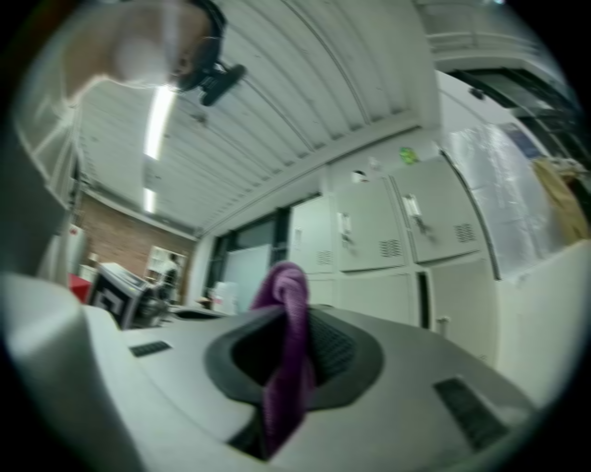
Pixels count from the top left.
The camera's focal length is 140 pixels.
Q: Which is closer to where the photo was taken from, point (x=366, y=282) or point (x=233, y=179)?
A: point (x=366, y=282)
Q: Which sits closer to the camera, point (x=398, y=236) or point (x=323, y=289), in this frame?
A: point (x=398, y=236)
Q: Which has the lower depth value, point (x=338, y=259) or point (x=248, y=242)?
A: point (x=338, y=259)
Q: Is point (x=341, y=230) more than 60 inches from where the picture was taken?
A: no
